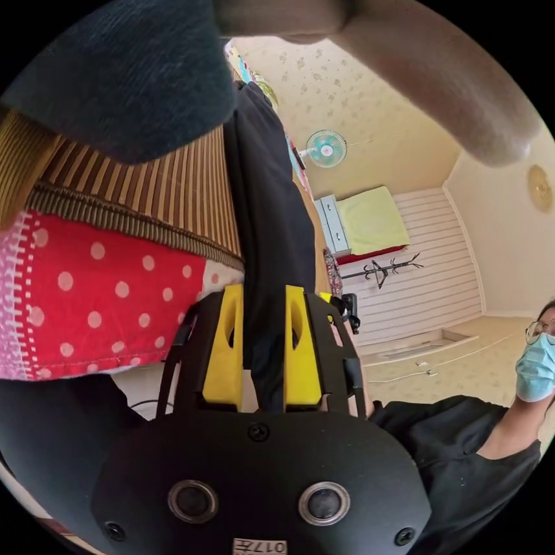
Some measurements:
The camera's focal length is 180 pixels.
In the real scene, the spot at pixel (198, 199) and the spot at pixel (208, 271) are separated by 0.07m, point to point.
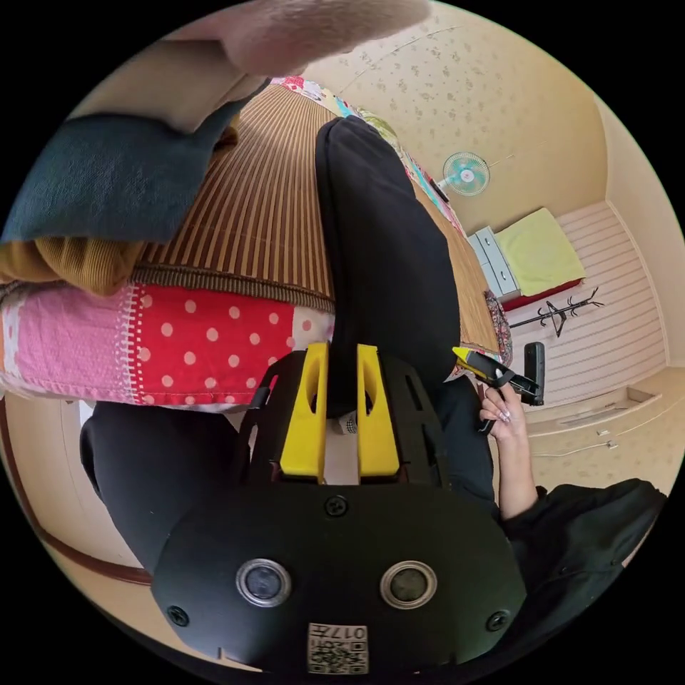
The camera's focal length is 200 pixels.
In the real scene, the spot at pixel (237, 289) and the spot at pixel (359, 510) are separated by 0.16m, point to point.
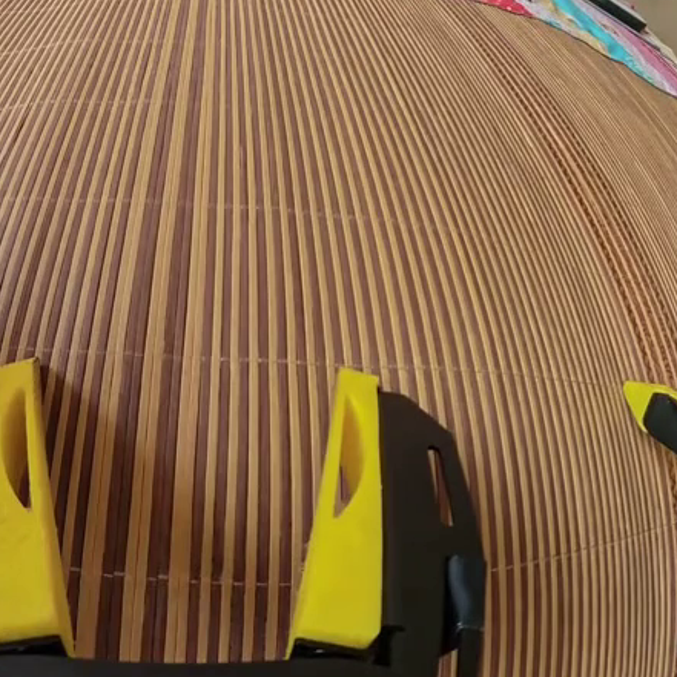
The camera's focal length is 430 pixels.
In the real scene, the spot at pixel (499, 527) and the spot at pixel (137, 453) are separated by 0.16m, point to point.
